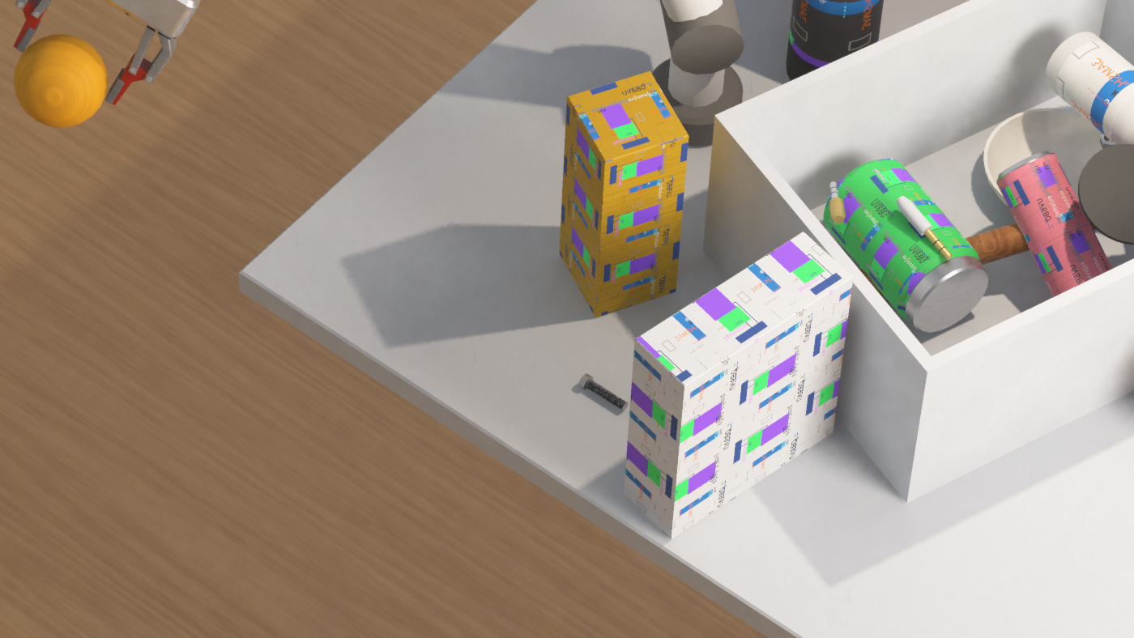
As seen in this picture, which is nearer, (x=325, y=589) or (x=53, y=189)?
(x=325, y=589)

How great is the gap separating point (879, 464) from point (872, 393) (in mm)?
74

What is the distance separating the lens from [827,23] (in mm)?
3711

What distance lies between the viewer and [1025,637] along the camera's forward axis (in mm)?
3448

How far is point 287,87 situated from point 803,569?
1.611 metres

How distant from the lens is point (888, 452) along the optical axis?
3516 millimetres

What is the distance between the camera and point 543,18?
383.4cm

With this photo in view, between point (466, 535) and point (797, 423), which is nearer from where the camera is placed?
point (797, 423)

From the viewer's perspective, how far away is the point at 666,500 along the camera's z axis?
3.464 metres

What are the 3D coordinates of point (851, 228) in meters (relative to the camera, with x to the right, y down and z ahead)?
(0.232, -0.074, 3.622)

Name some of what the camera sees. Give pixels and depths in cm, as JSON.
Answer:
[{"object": "bolt", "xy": [602, 392], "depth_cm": 357.2}, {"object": "plug", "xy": [836, 205], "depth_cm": 359.9}]

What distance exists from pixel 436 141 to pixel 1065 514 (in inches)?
24.80

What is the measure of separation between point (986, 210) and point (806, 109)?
212 millimetres

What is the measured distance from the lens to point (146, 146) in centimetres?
488.4

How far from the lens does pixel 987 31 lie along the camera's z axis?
365.9 centimetres

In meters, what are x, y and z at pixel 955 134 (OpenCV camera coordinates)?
(0.328, -0.155, 3.747)

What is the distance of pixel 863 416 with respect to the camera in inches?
138.95

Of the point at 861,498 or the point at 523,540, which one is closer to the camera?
the point at 861,498
